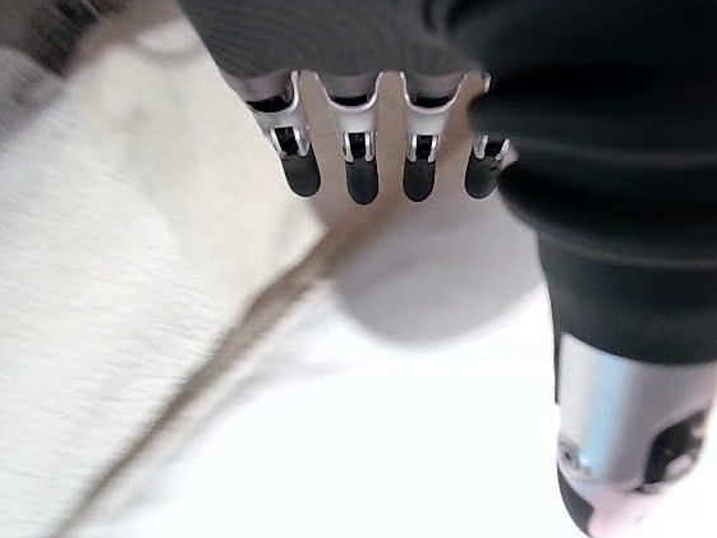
> Say the depth of the spot at (591, 272). No need to be exact.
67 mm
> Camera-wise, the spot at (644, 289) or the spot at (583, 506), which is closer?
The spot at (644, 289)
> How far off is the spot at (644, 187) from whoever took this picture? No need to be exact.
60 mm
> Distance of the spot at (676, 450) from the lens? No need to be exact.
85 mm
> Give the depth of the spot at (610, 391) relative to the camera. No need to be exact.
83 mm
> Based on this photo, what's the distance between the spot at (676, 450) and the spot at (644, 289)? No need to be exact.
49 mm
